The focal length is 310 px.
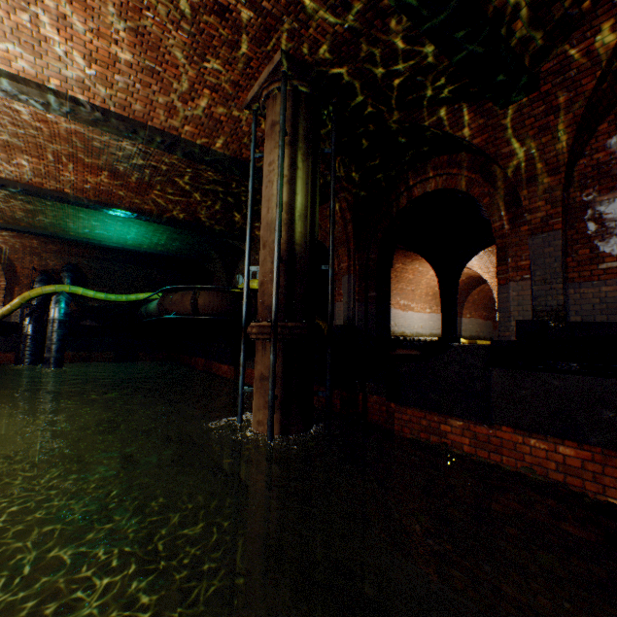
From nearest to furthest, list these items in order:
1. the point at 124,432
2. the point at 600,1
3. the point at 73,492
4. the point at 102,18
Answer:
the point at 600,1 → the point at 102,18 → the point at 73,492 → the point at 124,432

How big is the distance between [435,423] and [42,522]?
11.4 meters

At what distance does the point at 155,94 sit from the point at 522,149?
6.61m

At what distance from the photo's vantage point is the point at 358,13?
4048mm

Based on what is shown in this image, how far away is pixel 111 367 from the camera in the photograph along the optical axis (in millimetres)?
16198

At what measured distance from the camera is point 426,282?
1901 centimetres

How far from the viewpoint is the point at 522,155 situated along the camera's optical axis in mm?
5521

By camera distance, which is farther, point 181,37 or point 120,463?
point 120,463

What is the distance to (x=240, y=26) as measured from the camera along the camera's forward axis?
4.49 metres

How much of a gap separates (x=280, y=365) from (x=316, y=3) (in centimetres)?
493

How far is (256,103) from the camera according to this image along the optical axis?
581 cm

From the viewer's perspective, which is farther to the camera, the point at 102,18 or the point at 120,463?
the point at 120,463

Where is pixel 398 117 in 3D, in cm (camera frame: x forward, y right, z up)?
(613, 178, 378)

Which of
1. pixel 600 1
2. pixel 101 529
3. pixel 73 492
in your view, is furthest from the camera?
pixel 73 492

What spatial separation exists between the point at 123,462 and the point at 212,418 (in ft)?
16.1

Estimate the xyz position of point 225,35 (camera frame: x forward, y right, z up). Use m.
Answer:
(4.64, -1.24, 4.08)

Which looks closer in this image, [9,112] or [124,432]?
[9,112]

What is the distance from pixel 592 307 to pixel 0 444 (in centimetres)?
2044

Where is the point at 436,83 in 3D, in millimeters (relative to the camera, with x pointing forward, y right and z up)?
(5110, 2106, 3711)

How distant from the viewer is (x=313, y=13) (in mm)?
4149

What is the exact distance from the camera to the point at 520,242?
5816 millimetres

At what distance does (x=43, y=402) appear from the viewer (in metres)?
12.4

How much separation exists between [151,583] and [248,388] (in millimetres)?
5503
